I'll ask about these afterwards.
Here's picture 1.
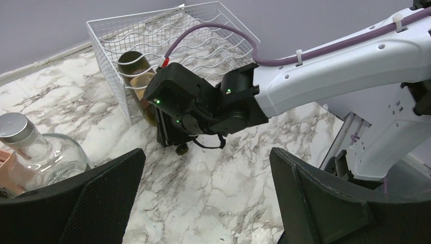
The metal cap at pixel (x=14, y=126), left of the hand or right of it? left
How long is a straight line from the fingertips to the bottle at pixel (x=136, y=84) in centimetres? 40.0cm
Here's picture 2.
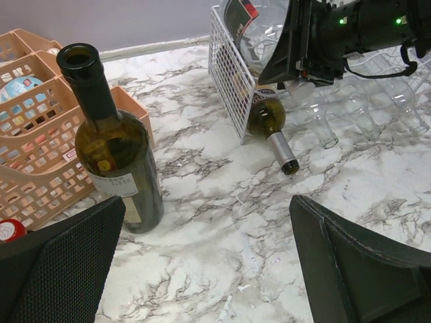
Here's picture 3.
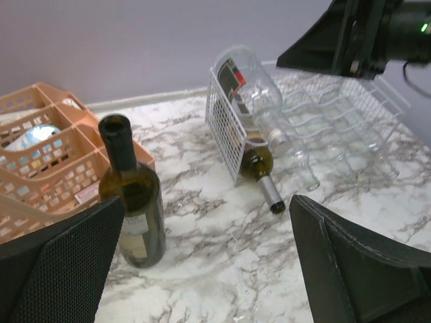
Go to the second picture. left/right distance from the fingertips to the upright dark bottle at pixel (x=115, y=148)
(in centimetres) 9.1cm to the left
